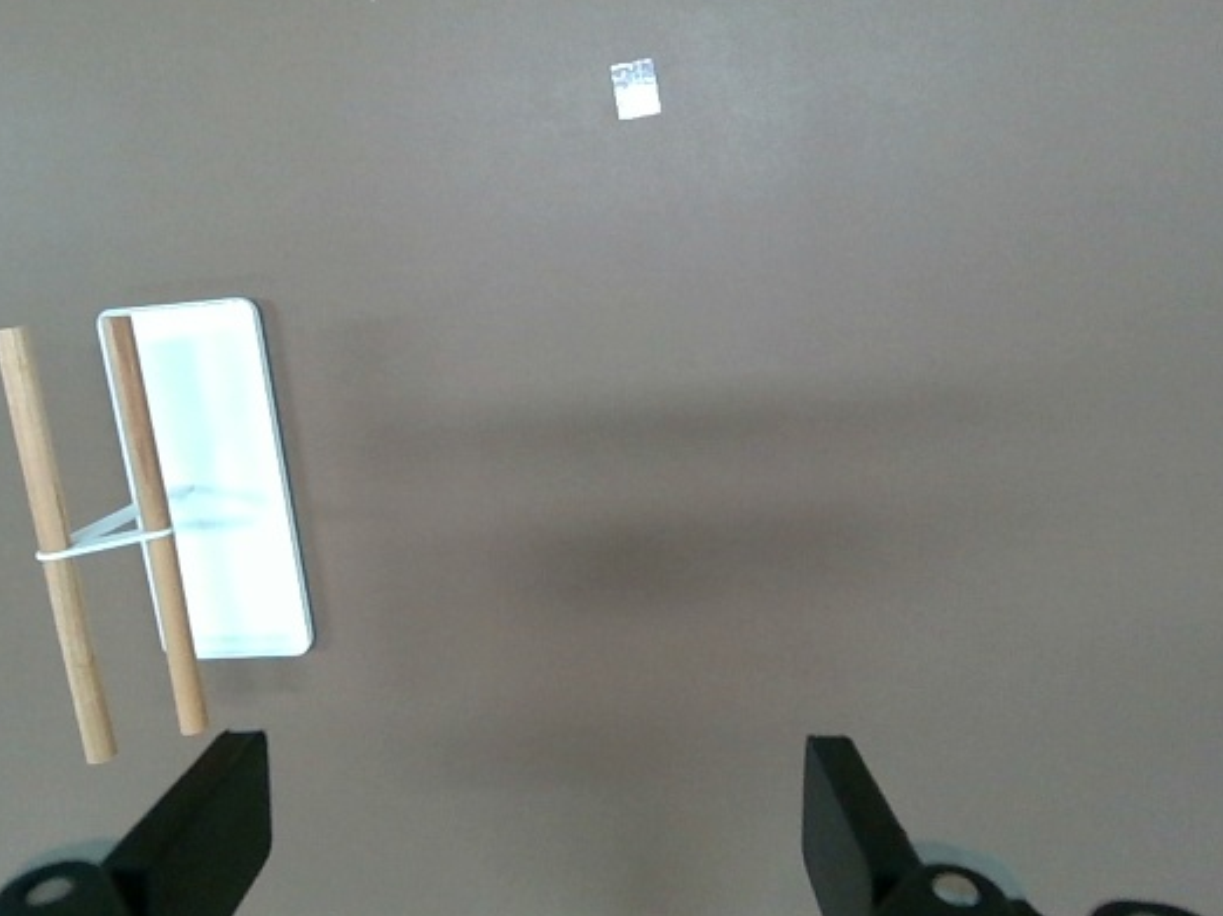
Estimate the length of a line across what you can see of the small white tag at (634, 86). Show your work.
Physical span ~ 3.1 cm
Edges: (631, 62), (640, 118)
Apparent span = sqrt((640 - 631)**2 + (118 - 62)**2) = 57 px
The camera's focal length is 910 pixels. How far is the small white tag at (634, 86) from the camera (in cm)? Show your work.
Depth = focal length * physical span / apparent span = 910 * 3.1 / 57 = 49.5 cm
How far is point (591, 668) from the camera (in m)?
0.595
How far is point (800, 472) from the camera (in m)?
0.553
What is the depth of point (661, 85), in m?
0.516
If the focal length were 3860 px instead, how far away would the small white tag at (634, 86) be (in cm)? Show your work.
Depth = focal length * physical span / apparent span = 3860 * 3.1 / 57 = 209.9 cm
